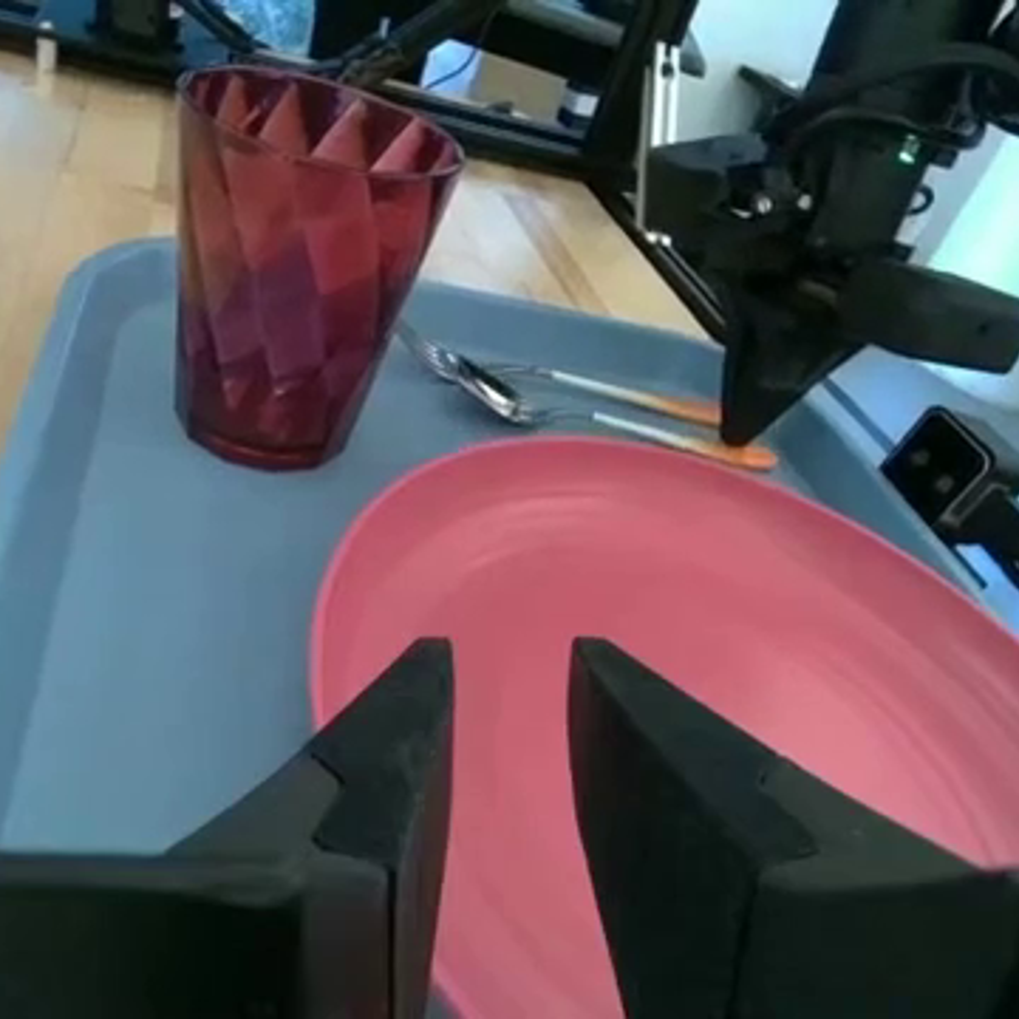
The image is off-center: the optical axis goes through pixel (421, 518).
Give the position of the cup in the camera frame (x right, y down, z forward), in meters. (-0.029, -0.099, 0.260)
